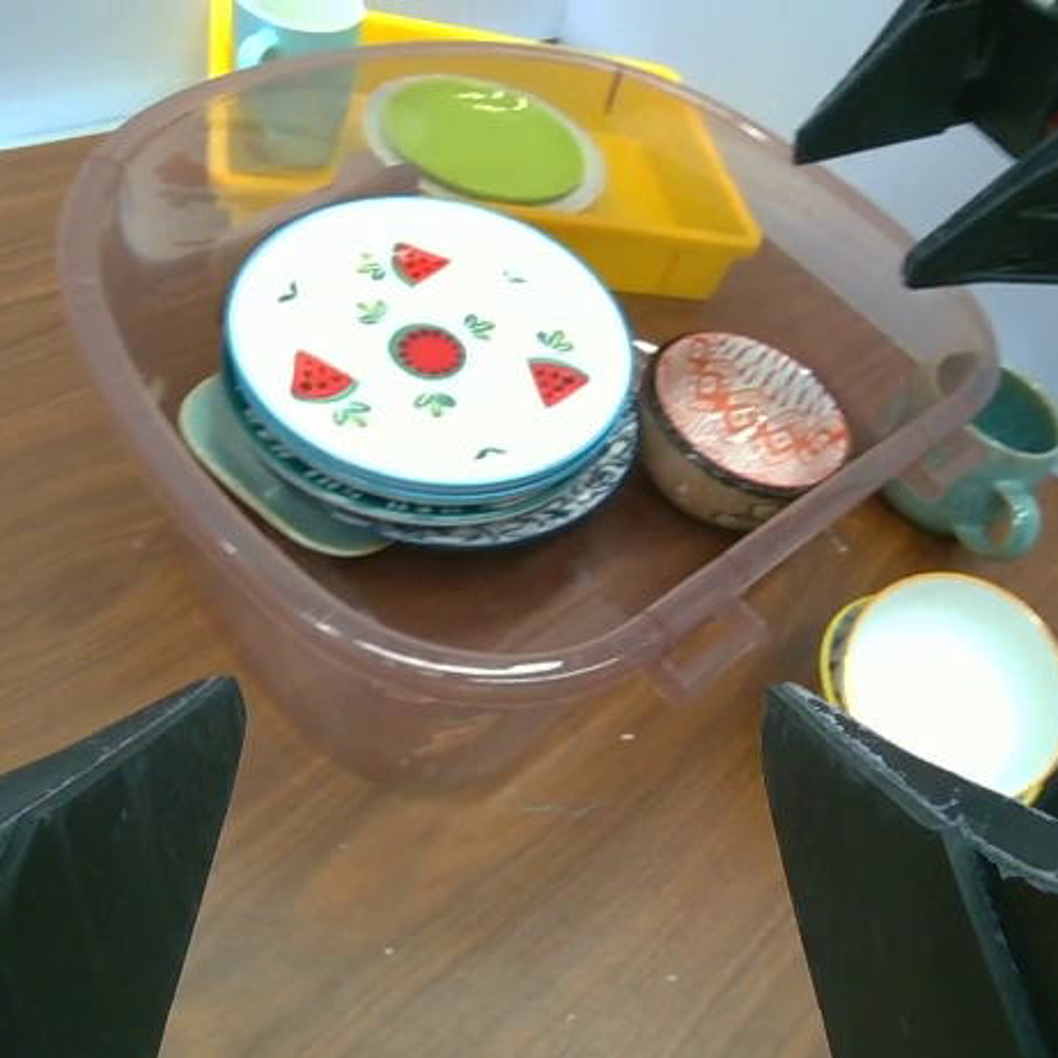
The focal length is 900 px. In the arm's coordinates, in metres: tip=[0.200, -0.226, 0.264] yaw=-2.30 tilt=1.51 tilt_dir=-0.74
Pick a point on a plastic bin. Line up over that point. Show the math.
Plastic bin: at (428, 666)
Going straight down, the gripper lands at: (361, 1017)
Error right in the image ≈ -0.003 m
Error up in the image ≈ 0.060 m
Image right, in the arm's axes = (cos(yaw), sin(yaw)) = (cos(-2.30), sin(-2.30)) = (-0.666, -0.746)
Image up, in the arm's axes = (-sin(yaw), cos(yaw)) = (0.746, -0.666)
Move = error right × image right + error up × image up = -0.003 × (-0.666, -0.746) + 0.060 × (0.746, -0.666) = (0.047, -0.038) m
New position = tip + move = (0.200, -0.226) + (0.047, -0.038) = (0.247, -0.264) m
Distance to move = √(0.047² + (-0.038)²) = 0.060 m
Lined up before the move (within 0.02 m)? 0.060 ≥ 0.02, so no
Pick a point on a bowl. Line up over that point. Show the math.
Bowl: at (948, 666)
Going straight down, the gripper lands at: (361, 1017)
Error right in the image ≈ 0.259 m
Error up in the image ≈ 0.155 m
Image right, in the arm's axes = (cos(yaw), sin(yaw)) = (cos(-2.30), sin(-2.30)) = (-0.666, -0.746)
Image up, in the arm's axes = (-sin(yaw), cos(yaw)) = (0.746, -0.666)
Move = error right × image right + error up × image up = 0.259 × (-0.666, -0.746) + 0.155 × (0.746, -0.666) = (-0.057, -0.296) m
New position = tip + move = (0.200, -0.226) + (-0.057, -0.296) = (0.143, -0.522) m
Distance to move = √((-0.057)² + (-0.296)²) = 0.301 m
Lined up before the move (within 0.02 m)? 0.301 ≥ 0.02, so no
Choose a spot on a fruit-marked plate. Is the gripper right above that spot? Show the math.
Fruit-marked plate: at (428, 345)
Going straight down, the gripper lands at: (361, 1017)
Error right in the image ≈ -0.011 m (as if seen from straight overhead; perspective puts the point's pixel right of the landing spot)
Error up in the image ≈ 0.300 m
Image right, in the arm's axes = (cos(yaw), sin(yaw)) = (cos(-2.30), sin(-2.30)) = (-0.666, -0.746)
Image up, in the arm's axes = (-sin(yaw), cos(yaw)) = (0.746, -0.666)
Move = error right × image right + error up × image up = -0.011 × (-0.666, -0.746) + 0.300 × (0.746, -0.666) = (0.231, -0.192) m
New position = tip + move = (0.200, -0.226) + (0.231, -0.192) = (0.431, -0.418) m
Distance to move = √(0.231² + (-0.192)²) = 0.300 m
Lined up (within 0.02 m)? 0.300 ≥ 0.02, so no
